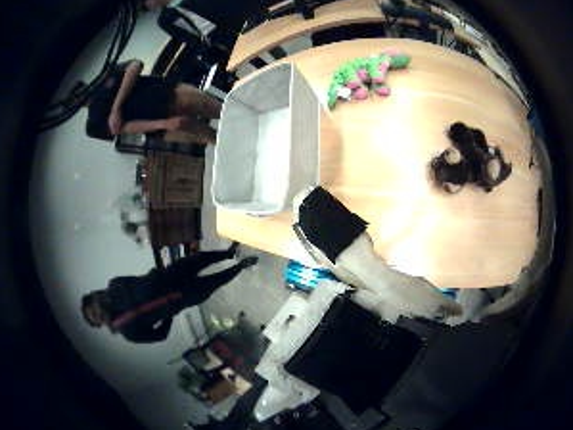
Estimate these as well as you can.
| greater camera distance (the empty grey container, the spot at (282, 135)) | the spot at (282, 135) |
